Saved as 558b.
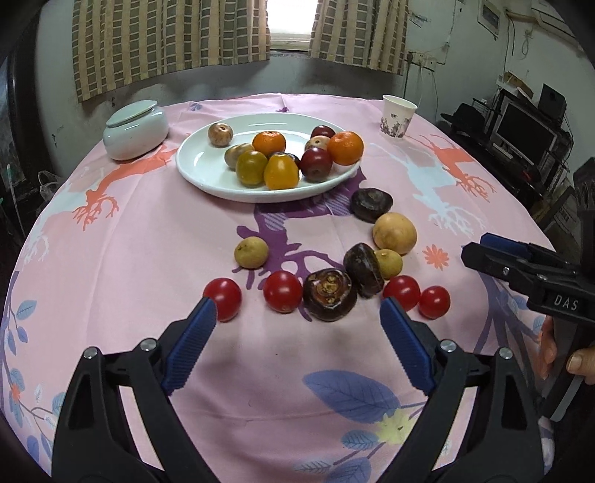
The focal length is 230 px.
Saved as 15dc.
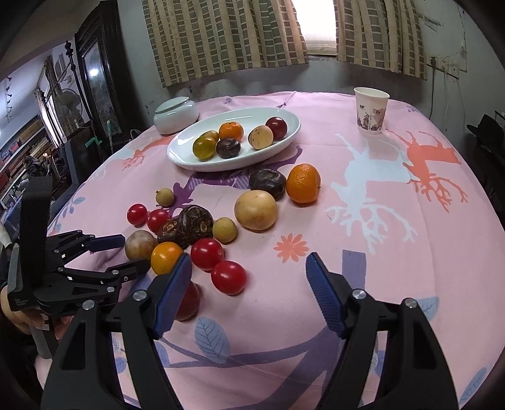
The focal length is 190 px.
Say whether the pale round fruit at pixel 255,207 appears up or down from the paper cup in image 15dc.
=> down
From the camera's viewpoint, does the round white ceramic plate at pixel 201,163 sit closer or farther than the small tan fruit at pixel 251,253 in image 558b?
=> farther
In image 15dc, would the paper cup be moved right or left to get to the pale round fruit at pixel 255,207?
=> left
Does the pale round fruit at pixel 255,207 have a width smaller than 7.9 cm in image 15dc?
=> yep
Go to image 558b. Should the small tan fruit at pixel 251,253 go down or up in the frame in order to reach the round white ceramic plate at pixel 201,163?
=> up
